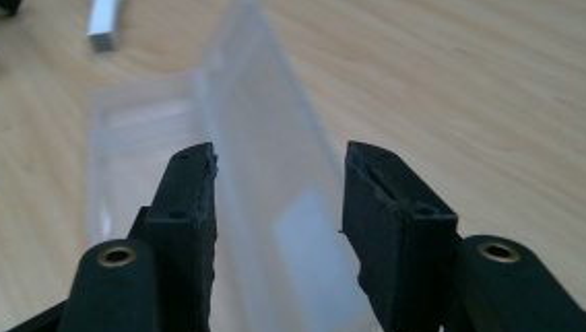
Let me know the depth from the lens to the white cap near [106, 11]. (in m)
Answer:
0.350 meters from the camera.
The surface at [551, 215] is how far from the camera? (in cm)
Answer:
Approximately 25.1 centimeters.
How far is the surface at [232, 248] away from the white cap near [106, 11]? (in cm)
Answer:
~24.0 centimeters
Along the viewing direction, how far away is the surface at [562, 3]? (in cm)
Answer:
Roughly 38.4 centimeters.
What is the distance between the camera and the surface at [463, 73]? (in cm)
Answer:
Roughly 32.8 centimeters.
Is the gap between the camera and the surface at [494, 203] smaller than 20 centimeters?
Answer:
Nope
